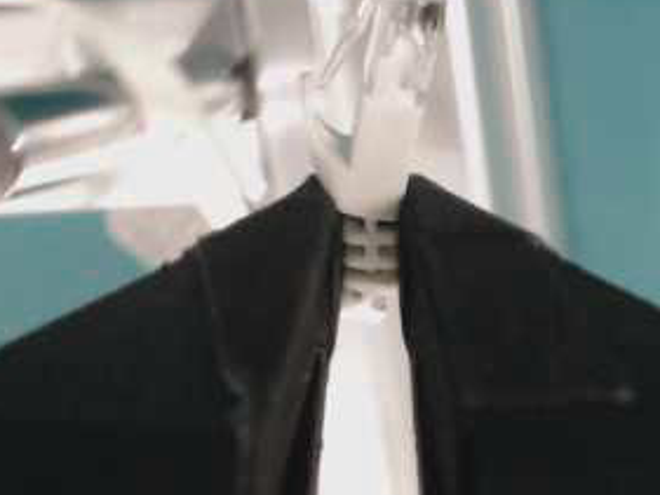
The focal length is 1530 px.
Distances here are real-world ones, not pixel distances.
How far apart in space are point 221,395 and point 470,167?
0.335ft

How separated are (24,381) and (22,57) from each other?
0.116 metres

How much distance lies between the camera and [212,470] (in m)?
0.081

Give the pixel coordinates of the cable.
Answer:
(372,249)

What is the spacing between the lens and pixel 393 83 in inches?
6.12

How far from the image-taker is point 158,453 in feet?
0.270

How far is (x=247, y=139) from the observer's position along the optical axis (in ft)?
0.641

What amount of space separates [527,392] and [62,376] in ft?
0.092

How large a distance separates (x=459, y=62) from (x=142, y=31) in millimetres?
41

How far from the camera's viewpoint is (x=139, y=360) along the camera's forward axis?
9.5 cm

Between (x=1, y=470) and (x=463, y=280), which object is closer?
(x=1, y=470)

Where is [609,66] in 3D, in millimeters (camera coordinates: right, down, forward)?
(38, -24, 205)

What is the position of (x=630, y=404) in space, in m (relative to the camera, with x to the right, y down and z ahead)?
(0.018, 0.009, 0.090)

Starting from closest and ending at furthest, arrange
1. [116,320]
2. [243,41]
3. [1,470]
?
[1,470], [116,320], [243,41]

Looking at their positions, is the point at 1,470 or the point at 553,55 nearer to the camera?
the point at 1,470

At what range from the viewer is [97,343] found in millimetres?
98

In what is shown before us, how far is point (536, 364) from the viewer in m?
0.096

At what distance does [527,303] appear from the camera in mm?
108
